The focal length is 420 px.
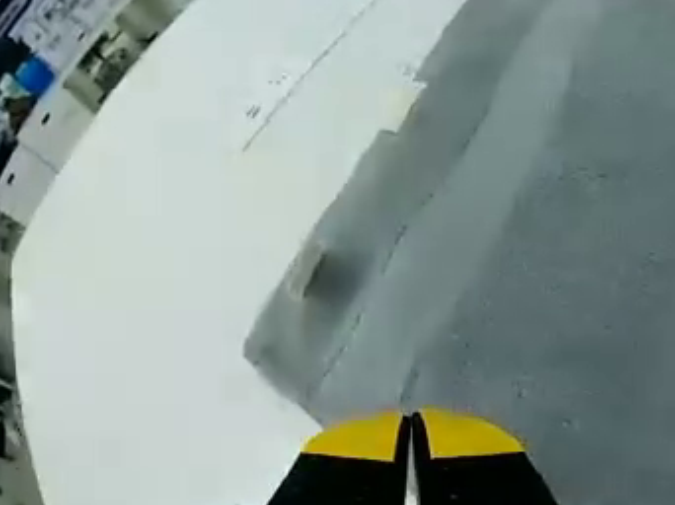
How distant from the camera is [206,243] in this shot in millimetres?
308

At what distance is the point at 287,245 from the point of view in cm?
26.0

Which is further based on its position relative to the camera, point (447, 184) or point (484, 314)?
point (447, 184)

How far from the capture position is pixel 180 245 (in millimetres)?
328

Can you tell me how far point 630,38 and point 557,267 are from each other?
161 millimetres

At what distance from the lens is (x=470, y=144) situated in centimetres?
21.8

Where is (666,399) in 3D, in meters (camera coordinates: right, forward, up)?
(0.121, 0.117, -0.061)

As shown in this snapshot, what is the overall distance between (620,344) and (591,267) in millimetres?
37

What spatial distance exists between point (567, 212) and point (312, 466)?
15.8 cm

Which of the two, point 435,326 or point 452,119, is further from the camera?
point 452,119

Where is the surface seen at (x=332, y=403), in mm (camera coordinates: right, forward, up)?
(-5, 198, -74)

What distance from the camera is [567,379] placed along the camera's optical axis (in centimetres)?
14.3

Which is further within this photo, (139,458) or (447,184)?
(139,458)

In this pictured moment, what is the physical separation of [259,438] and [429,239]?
142 mm

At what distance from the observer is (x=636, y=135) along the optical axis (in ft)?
0.534

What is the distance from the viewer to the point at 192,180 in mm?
362

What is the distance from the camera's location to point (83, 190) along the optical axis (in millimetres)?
558

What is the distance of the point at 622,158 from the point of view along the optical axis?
164 mm

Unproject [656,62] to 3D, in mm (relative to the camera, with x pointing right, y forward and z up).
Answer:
(178, 169, 110)

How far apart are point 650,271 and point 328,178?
0.637 feet

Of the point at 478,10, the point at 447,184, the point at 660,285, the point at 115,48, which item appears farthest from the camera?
the point at 115,48

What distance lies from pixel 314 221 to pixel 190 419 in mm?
152

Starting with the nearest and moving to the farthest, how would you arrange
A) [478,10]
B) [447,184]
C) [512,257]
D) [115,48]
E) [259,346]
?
[512,257], [447,184], [259,346], [478,10], [115,48]
